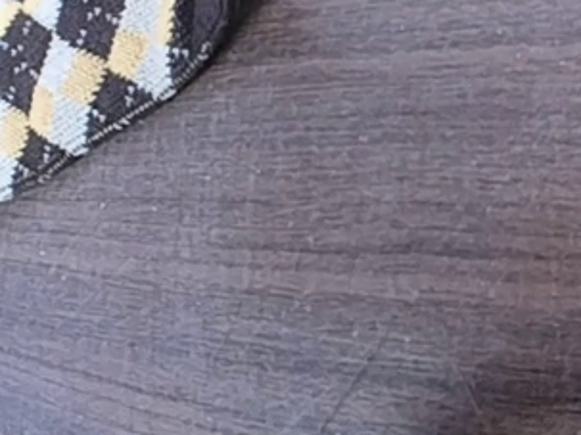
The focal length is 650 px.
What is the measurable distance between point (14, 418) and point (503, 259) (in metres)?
0.129

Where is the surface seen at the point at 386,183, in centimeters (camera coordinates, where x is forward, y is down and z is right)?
(12.2, -0.7, 1.8)

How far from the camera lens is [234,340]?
0.130 m

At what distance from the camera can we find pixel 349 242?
0.123m

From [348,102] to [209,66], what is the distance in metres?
0.037

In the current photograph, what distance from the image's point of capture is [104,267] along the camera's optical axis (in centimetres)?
15.0

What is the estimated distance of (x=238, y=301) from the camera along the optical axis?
0.131m

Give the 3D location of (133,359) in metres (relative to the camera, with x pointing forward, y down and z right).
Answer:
(0.142, 0.031, -0.036)

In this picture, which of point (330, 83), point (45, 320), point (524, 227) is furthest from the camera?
point (45, 320)

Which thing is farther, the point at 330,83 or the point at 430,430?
the point at 330,83

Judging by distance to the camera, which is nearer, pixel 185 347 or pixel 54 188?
pixel 185 347

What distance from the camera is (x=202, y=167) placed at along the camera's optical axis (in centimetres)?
14.2

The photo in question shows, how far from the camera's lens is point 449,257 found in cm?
11.4

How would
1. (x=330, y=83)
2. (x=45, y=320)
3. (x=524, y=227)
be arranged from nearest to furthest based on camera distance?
(x=524, y=227) → (x=330, y=83) → (x=45, y=320)

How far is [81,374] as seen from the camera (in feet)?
0.485

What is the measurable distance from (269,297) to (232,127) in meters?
0.038

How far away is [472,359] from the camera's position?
0.356 feet

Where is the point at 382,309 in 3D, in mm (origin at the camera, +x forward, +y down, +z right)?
(118, 17, 17)

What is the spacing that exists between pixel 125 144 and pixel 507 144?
0.089 m

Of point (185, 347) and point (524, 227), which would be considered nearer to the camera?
point (524, 227)

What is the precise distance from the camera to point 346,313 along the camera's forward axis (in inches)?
4.76

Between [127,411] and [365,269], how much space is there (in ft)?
0.211
